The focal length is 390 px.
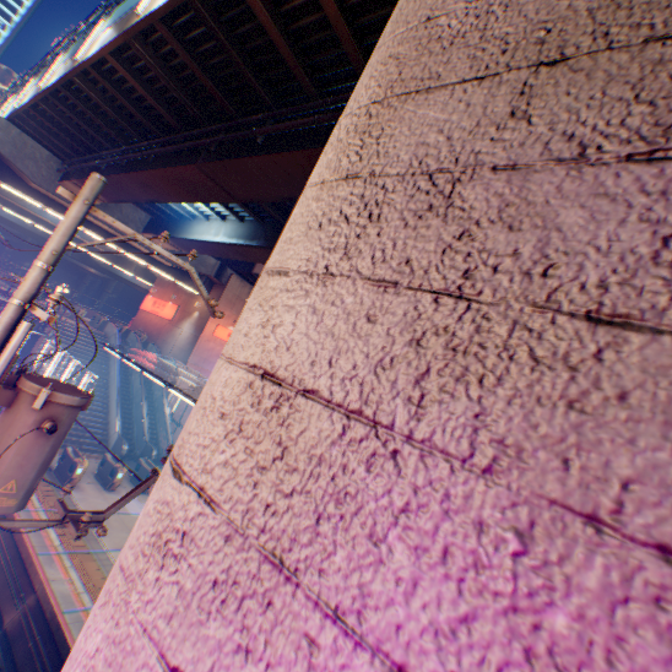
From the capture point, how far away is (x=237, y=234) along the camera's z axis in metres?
20.7

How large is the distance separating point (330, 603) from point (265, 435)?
47cm

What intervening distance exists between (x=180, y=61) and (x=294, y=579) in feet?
45.9

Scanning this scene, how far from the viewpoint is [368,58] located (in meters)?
8.27

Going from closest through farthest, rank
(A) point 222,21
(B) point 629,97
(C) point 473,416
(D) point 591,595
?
(D) point 591,595 < (C) point 473,416 < (B) point 629,97 < (A) point 222,21

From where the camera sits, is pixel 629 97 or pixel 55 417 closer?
pixel 629 97

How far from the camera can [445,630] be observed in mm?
762

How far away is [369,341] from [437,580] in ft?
1.91

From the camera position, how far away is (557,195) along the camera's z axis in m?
0.96

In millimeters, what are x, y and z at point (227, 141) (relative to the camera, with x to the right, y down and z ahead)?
(-3299, -5966, 11911)

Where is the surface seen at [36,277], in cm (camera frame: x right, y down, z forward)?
(-381, -75, 511)

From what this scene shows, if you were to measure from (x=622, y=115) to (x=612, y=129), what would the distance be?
42 millimetres

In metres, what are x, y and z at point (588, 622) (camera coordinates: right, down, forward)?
(0.42, 0.47, 0.65)

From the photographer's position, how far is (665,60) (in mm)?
928

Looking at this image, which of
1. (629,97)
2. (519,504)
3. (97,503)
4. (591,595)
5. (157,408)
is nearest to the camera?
(591,595)

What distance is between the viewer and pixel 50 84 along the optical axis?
15954 mm

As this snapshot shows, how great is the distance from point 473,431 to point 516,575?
0.27 metres

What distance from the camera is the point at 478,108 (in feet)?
4.01

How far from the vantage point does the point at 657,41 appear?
96 centimetres

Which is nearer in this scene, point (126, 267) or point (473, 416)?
point (473, 416)

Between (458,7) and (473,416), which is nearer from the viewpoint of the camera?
(473,416)

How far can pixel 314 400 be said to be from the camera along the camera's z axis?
1154 mm

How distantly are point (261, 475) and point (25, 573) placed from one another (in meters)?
17.6
